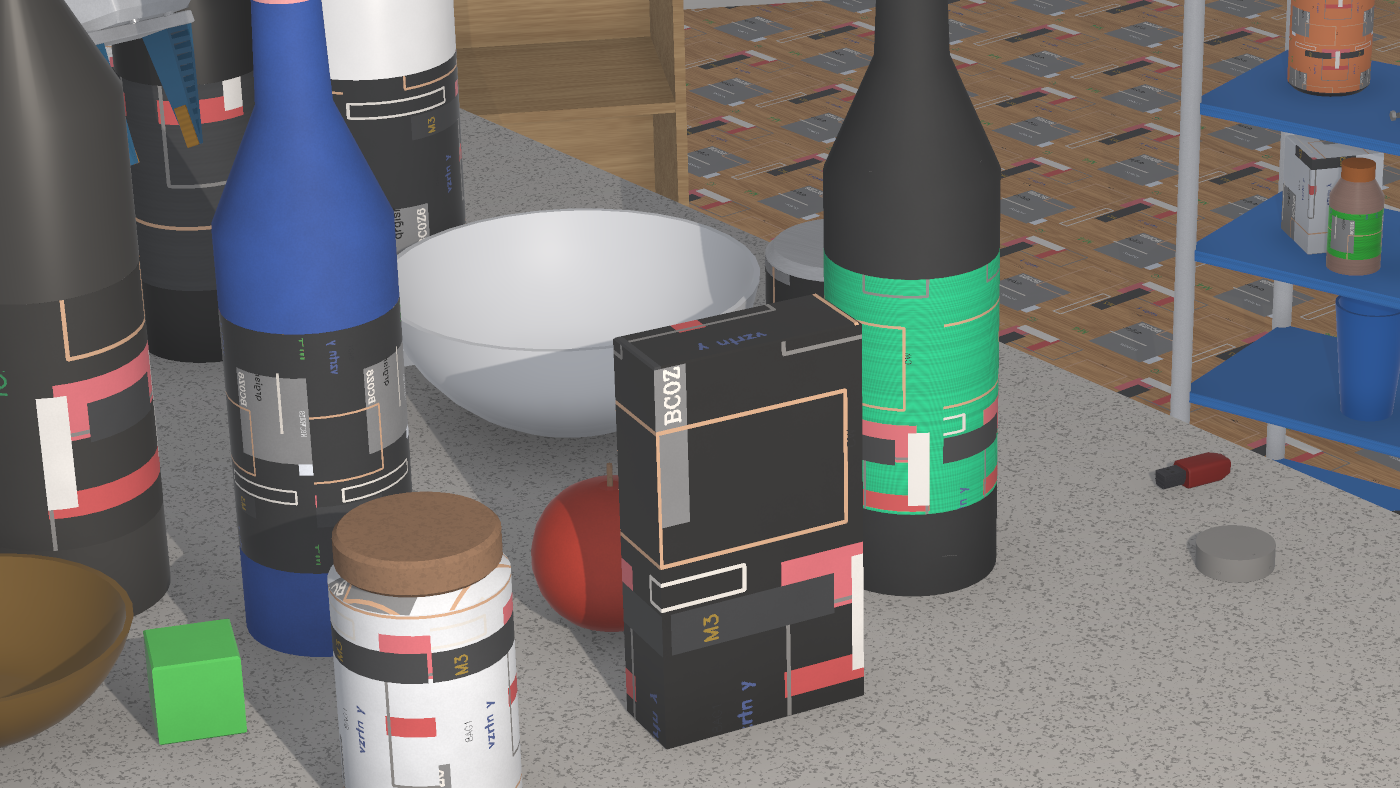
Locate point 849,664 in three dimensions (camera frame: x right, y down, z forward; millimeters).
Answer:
(62, 112, 1405)

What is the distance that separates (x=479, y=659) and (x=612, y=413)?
347mm

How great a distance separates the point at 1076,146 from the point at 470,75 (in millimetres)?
987

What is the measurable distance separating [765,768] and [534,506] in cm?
26.7

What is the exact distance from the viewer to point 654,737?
1386mm

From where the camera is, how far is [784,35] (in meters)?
4.672

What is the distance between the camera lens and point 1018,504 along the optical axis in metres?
1.578

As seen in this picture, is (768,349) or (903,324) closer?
(768,349)

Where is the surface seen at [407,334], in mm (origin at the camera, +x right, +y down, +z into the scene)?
(-140, -28, 1625)

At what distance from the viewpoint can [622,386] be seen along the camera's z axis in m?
1.340

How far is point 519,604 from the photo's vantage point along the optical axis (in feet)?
4.916

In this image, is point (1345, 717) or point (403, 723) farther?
point (1345, 717)

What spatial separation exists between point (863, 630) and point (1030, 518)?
187mm

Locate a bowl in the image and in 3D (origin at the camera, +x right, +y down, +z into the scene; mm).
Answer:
(557, 306), at (-73, -45, 1750)

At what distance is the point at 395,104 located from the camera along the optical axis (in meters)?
1.688

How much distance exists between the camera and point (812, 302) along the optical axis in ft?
4.483

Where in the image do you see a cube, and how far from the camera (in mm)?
[195, 681], 1383 mm

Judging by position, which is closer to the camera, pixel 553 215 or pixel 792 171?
pixel 553 215

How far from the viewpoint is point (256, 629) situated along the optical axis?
1.470 metres
